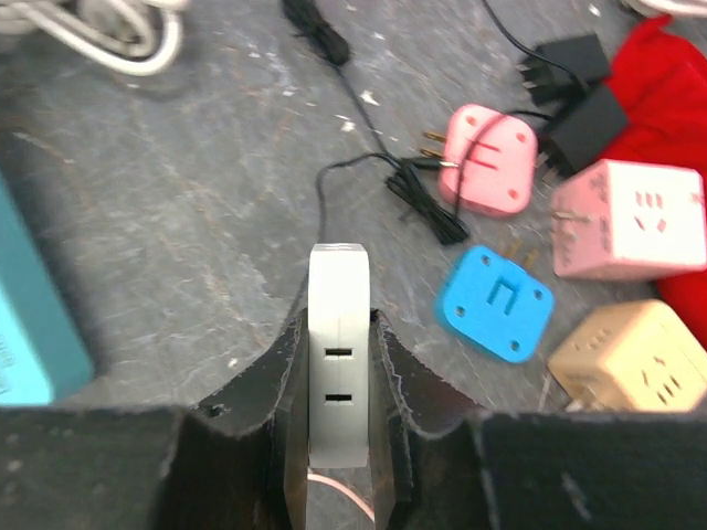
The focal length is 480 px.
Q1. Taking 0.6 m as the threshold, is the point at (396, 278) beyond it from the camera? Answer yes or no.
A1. no

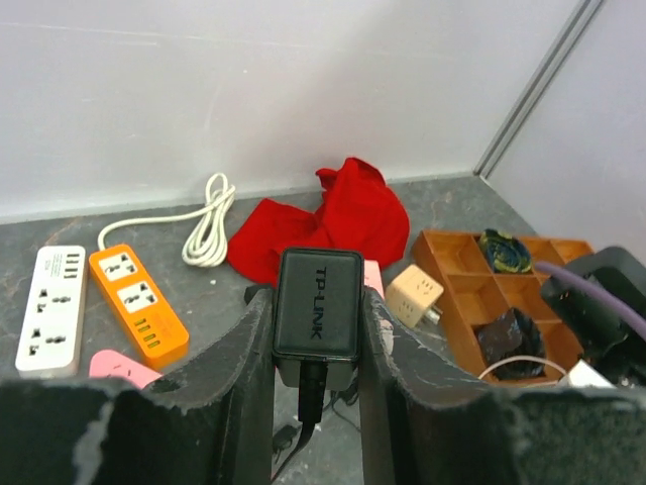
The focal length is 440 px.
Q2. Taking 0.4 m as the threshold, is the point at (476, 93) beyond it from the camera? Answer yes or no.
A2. yes

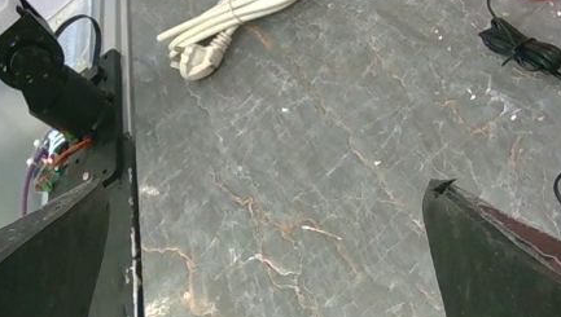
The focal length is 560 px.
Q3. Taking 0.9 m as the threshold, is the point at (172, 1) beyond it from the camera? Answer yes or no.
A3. no

